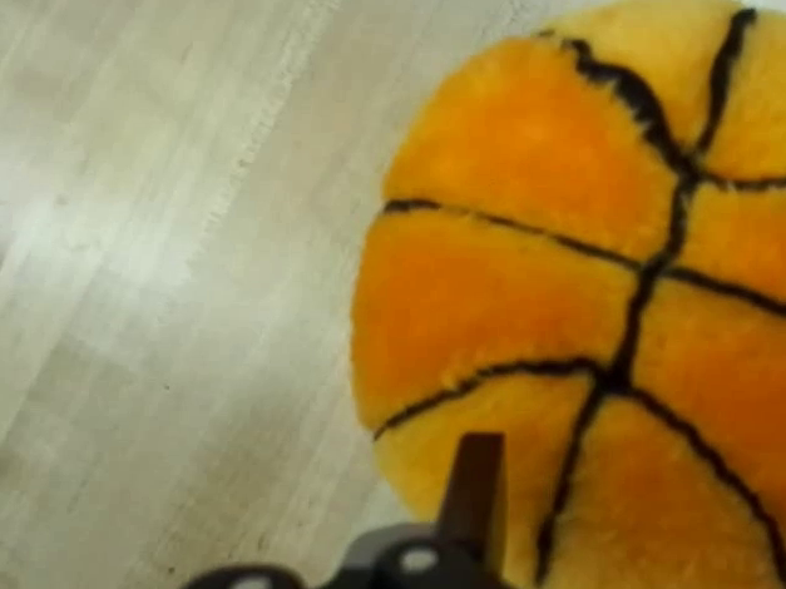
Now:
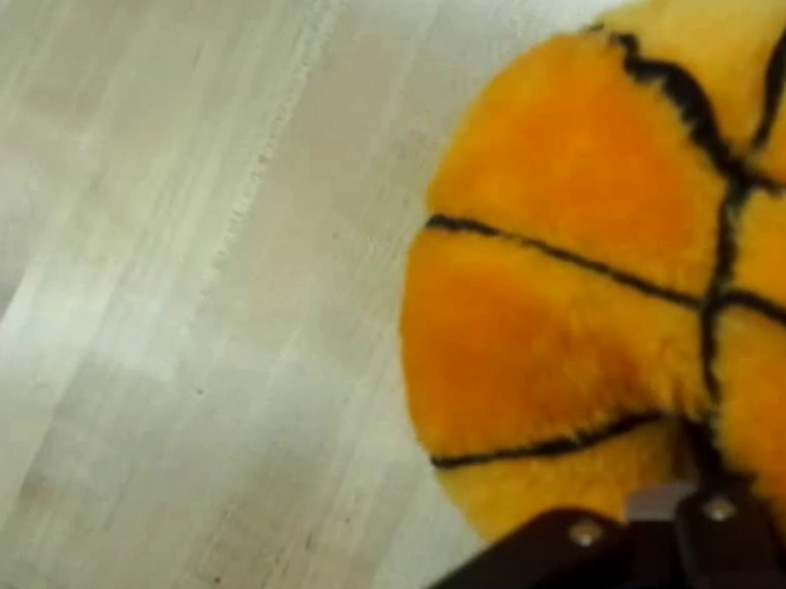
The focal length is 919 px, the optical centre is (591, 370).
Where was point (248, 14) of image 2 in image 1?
[240, 13]
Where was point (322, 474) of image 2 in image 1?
[279, 477]
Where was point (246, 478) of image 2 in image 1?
[206, 474]
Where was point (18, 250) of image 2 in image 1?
[2, 231]
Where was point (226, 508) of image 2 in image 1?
[184, 501]
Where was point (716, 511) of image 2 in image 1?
on the gripper
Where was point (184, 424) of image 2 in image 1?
[150, 416]
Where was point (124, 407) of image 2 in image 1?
[94, 395]
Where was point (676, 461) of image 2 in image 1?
moved
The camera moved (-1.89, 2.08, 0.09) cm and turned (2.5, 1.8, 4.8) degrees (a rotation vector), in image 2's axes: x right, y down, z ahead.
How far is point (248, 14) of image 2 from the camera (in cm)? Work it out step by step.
Same point in image 1: (240, 13)
Lens distortion: small
Without the rotation = (240, 13) rotated by (-2.5, -1.8, -4.8) degrees = (185, 86)
Shift in y = 86 − 14 = 72 px
Pixels from centre = 86 − 370 = -284 px
Depth = (focal length × move down − pixels from centre × move ahead) ÷ shift = (919 × 2.08 − (-284) × 0.09) ÷ 72 = (1911.52 − (-25.56)) ÷ 72 = 1937.08 ÷ 72 = 26.9 cm
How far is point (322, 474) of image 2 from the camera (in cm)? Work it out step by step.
Same point in image 1: (279, 477)
Lens distortion: small
Without the rotation = (279, 477) rotated by (-2.5, -1.8, -4.8) degrees = (256, 547)
Shift in y = 547 − 474 = 73 px
Pixels from centre = 547 − 370 = 177 px
Depth = (focal length × move down − pixels from centre × move ahead) ÷ shift = (919 × 2.08 − 177 × 0.09) ÷ 73 = (1911.52 − 15.93) ÷ 73 = 1895.59 ÷ 73 = 26.0 cm
